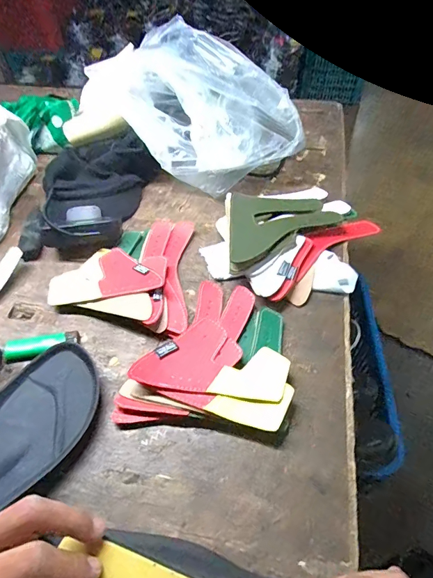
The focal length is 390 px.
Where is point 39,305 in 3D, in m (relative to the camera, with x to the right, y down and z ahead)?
(-0.224, 0.021, 0.490)

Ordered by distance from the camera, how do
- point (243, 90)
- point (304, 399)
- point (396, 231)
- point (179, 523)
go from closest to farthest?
1. point (179, 523)
2. point (304, 399)
3. point (243, 90)
4. point (396, 231)

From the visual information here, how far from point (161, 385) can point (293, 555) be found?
0.591 ft

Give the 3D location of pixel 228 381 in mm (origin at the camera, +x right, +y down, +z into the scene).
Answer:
(12, 92, 388)

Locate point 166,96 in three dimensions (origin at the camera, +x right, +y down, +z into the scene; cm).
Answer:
(-8.1, -31.2, 62.8)

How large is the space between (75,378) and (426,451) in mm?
970

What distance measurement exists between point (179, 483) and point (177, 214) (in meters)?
0.373

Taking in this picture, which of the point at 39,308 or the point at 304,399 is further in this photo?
the point at 39,308

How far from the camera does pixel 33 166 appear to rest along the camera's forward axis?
646 mm

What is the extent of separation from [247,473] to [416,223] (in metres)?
1.423

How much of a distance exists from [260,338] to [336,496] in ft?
0.548

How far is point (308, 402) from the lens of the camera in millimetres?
389

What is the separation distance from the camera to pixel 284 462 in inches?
14.10

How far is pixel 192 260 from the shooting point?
0.523 meters

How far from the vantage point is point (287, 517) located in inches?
12.94

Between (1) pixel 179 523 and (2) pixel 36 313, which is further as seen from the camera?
(2) pixel 36 313

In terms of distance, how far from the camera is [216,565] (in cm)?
31.1

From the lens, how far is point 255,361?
0.401 meters

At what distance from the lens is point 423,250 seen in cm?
144.1

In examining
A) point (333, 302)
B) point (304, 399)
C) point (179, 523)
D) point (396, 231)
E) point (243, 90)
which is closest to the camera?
point (179, 523)

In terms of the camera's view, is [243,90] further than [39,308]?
Yes

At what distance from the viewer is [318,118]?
726 millimetres

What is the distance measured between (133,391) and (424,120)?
1.936 meters
